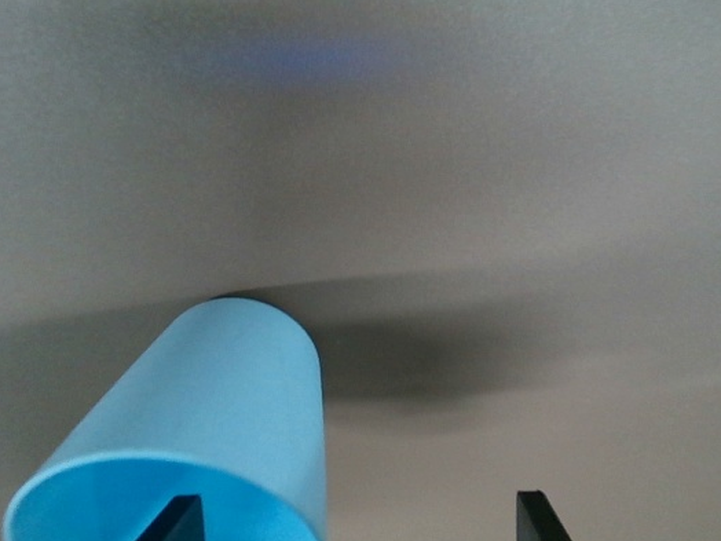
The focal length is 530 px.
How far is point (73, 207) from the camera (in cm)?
17.0
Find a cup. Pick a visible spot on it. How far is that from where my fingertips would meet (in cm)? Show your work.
Where the fingertips would meet: at (361, 499), depth ≈ 16.4 cm
Cup: at (215, 427), depth ≈ 12.8 cm
Forward = object depth − fingertip depth = 12.8 − 16.4 = -3.6 cm
Right of the fingertips ≈ -3.3 cm
Down from the fingertips ≈ -3.0 cm
Straight-line distance = √(forward² + right² + down²) = √((-3.6)² + (-3.3)² + (-3.0)²) = 5.7 cm
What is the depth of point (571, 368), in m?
0.208
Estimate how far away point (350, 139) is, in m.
0.160
